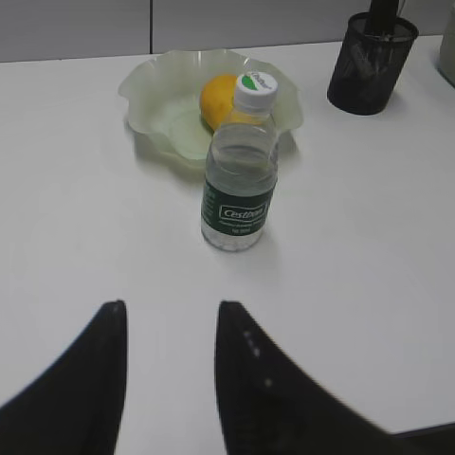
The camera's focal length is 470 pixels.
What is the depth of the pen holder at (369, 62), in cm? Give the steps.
Actual span ≈ 7.4 cm
Edge pixels: (339, 54), (399, 72)
Span in the image = √((399 − 339)² + (72 − 54)²) = 63 px
Depth = focal length × actual span / span in the image = 470 × 7.4 / 63 = 55.2 cm
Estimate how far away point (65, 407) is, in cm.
7.3
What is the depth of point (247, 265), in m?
0.44
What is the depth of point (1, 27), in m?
0.64
